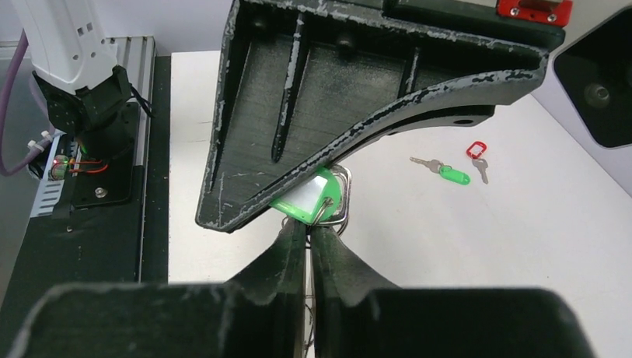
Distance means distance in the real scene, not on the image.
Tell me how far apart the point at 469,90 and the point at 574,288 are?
0.460 meters

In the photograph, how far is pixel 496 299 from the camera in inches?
1.28

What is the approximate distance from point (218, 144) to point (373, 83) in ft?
0.196

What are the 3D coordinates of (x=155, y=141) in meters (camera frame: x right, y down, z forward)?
(-0.244, -0.057, 0.506)

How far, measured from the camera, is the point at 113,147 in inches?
17.98

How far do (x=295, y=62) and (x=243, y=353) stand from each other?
0.100m

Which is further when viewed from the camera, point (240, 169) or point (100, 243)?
point (100, 243)

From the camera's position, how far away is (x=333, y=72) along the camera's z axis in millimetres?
120

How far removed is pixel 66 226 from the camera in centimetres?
39.9

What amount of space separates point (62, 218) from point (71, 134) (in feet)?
0.341

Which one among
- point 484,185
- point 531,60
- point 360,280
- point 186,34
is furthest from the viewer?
point 186,34

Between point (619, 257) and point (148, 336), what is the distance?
62.6 cm

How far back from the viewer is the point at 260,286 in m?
0.074

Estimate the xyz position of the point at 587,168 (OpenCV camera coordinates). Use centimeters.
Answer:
(46.3, -1.8, 57.3)

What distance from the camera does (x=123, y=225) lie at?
1.350 ft

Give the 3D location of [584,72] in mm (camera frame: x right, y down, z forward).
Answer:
(105, -42, 132)

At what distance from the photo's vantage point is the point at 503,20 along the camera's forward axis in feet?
0.332

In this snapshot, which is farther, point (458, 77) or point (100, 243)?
point (100, 243)

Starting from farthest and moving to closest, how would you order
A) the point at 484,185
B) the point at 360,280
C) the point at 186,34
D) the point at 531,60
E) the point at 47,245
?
the point at 186,34
the point at 484,185
the point at 47,245
the point at 531,60
the point at 360,280

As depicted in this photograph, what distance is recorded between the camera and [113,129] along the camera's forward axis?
44.2 cm

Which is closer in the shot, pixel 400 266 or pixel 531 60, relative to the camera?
pixel 531 60

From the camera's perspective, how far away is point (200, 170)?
1.569 feet

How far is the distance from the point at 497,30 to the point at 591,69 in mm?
57
